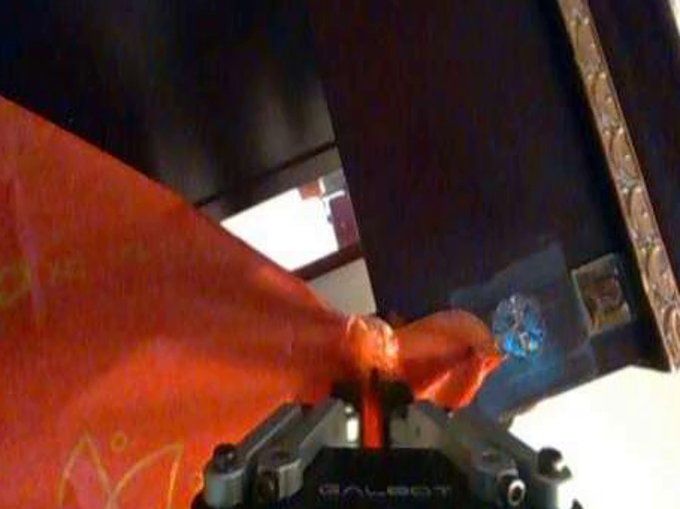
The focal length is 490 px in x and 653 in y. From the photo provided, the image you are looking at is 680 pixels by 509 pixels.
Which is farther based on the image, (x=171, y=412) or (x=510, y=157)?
(x=510, y=157)

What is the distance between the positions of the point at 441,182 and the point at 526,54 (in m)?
0.069

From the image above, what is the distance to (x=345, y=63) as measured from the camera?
267mm

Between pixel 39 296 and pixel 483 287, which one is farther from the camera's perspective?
pixel 483 287

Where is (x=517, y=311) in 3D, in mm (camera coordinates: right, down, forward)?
(91, 22, 247)

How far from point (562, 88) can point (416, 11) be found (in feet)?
0.276

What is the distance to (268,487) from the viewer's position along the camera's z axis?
12.8 cm

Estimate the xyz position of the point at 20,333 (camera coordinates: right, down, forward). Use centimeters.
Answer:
(-13.1, 2.4, 20.0)

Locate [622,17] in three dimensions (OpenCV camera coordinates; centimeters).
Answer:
(14.1, -8.9, 23.8)

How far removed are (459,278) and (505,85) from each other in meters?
0.081

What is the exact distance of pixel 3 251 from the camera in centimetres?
21.0

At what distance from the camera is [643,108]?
0.235 metres

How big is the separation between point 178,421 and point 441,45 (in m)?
0.193

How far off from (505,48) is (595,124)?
0.180 ft

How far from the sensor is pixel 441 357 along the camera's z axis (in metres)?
0.224

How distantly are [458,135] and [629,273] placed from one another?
3.93 inches

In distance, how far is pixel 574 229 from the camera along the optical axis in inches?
9.70

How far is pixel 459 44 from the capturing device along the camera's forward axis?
261mm

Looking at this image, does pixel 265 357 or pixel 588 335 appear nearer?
pixel 265 357

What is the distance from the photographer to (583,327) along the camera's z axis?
24.2 cm

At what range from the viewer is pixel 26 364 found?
0.196 meters
